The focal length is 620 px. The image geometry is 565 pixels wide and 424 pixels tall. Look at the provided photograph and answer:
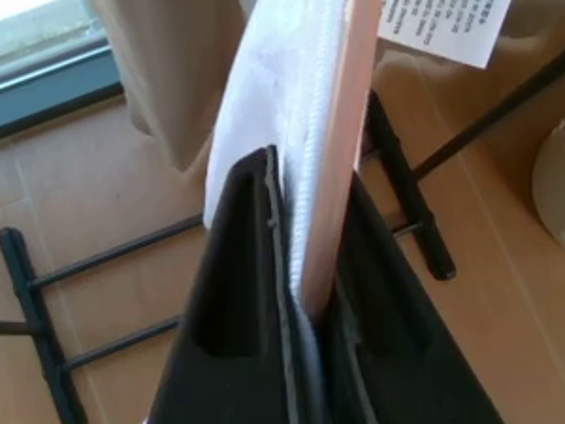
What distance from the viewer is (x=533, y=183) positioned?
3.964 ft

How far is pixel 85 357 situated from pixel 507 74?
3.217 feet

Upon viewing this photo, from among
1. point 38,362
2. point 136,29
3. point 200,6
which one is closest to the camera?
point 136,29

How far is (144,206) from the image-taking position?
1.161 m

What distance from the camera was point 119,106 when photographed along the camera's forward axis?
119.6 cm

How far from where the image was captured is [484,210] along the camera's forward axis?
121.9 centimetres

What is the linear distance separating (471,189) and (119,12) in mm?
848

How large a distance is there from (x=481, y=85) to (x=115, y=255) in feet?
2.589

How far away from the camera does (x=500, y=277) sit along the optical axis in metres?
1.199

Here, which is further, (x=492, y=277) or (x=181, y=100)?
(x=492, y=277)

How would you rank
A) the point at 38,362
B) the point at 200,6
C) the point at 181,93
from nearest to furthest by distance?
the point at 200,6, the point at 181,93, the point at 38,362

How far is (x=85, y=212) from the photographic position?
114.9 centimetres

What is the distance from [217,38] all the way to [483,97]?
65.2 cm

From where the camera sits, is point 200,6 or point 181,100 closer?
point 200,6

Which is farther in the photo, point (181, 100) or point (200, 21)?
point (181, 100)

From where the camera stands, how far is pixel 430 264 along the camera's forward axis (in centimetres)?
117.9

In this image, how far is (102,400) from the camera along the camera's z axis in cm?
109.5

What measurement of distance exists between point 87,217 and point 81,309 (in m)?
0.172

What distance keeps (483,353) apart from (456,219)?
252 millimetres

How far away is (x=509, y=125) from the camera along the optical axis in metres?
1.255

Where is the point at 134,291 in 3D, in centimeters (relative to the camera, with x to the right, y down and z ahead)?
(-27.6, 14.4, 113.1)

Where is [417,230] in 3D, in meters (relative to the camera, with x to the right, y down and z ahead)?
(0.245, 0.033, 1.173)

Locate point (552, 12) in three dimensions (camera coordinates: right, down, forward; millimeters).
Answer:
(493, -369, 1163)
